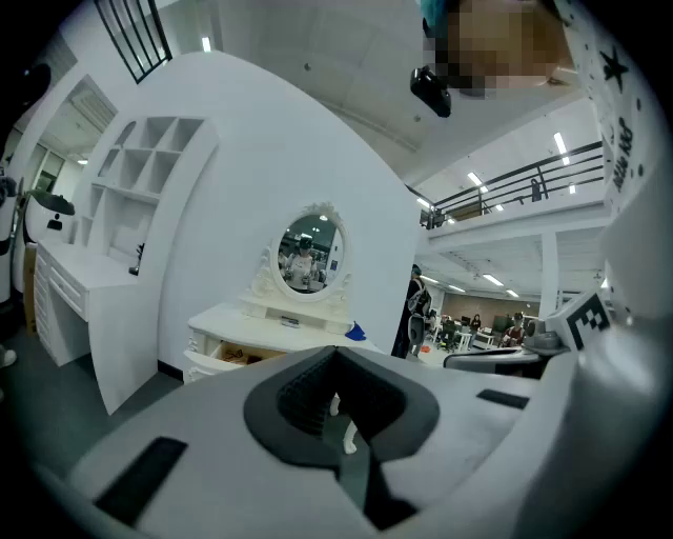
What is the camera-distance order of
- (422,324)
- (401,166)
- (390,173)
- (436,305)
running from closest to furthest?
(390,173) → (422,324) → (401,166) → (436,305)

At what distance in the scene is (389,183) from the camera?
1339 mm

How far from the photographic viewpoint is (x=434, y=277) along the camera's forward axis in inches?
211.40

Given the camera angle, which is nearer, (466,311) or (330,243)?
(330,243)

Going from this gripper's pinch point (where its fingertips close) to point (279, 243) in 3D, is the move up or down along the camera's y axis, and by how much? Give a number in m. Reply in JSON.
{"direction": "up", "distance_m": 0.228}

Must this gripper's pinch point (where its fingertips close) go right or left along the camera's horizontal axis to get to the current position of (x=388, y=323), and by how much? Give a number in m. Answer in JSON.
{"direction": "right", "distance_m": 0.451}

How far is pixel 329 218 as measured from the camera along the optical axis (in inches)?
44.27

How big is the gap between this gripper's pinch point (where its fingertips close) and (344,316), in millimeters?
1063

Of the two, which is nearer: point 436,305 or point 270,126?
point 270,126

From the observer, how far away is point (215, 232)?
91.8 cm

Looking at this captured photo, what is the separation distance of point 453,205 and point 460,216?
1.706 ft

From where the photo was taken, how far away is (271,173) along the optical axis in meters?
1.025

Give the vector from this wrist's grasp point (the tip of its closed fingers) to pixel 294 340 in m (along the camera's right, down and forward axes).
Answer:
(-0.206, 0.291, 0.616)

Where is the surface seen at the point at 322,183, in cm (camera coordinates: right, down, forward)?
(-10.2, -66.1, 112.9)

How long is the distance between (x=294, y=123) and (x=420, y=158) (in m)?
5.211

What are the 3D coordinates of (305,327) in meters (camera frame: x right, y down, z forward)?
(-0.187, 0.361, 0.948)

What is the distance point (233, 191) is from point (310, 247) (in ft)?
2.287

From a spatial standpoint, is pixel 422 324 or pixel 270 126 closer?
pixel 270 126

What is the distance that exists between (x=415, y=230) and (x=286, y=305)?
1.343 m

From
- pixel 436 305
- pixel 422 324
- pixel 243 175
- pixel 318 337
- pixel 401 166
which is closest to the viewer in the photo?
pixel 318 337

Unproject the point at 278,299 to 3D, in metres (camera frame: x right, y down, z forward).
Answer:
(-0.377, 0.195, 1.002)

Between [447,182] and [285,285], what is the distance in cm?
642.4

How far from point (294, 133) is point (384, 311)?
1.685 m

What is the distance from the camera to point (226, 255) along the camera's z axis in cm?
94.1

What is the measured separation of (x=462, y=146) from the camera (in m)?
3.117

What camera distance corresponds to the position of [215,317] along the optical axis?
65.4cm

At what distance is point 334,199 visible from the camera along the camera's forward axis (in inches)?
45.45
